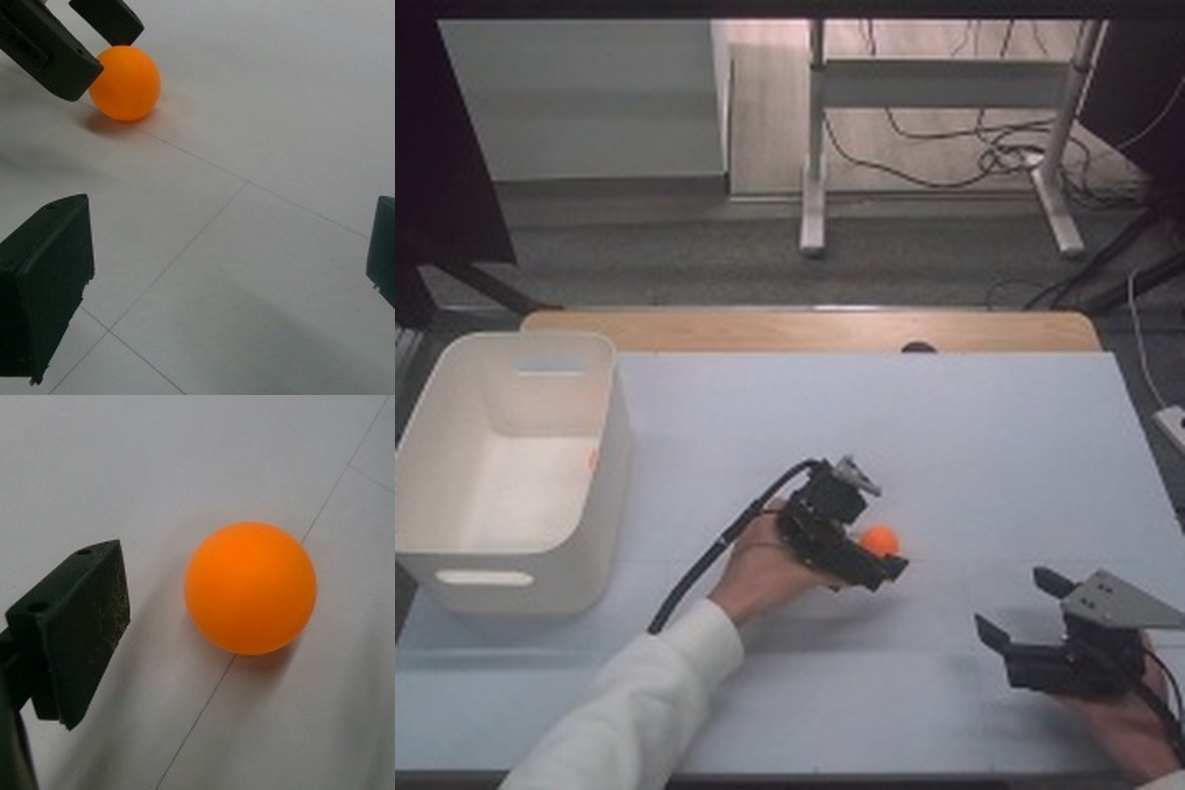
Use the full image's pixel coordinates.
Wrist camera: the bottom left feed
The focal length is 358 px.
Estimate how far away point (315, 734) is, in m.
0.12
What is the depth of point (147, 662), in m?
0.12
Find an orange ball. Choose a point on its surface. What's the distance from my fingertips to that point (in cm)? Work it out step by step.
Where the fingertips would meet: at (259, 577), depth ≈ 10.8 cm
Orange ball: at (252, 588), depth ≈ 9.2 cm
Forward = object depth - fingertip depth = 9.2 - 10.8 = -1.6 cm
Right of the fingertips ≈ -0.2 cm
Down from the fingertips ≈ 0.4 cm
Total distance = √(forward² + right² + down²) = √((-1.6)² + (-0.2)² + 0.4²) = 1.7 cm
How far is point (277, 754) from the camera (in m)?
0.12
